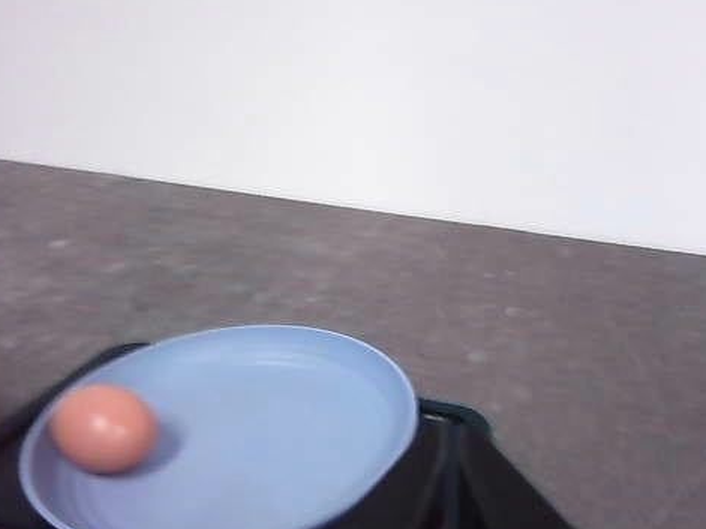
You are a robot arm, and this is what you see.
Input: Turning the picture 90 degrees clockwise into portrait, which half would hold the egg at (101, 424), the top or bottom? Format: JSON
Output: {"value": "top"}
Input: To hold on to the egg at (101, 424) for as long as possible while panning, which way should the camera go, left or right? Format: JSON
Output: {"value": "left"}
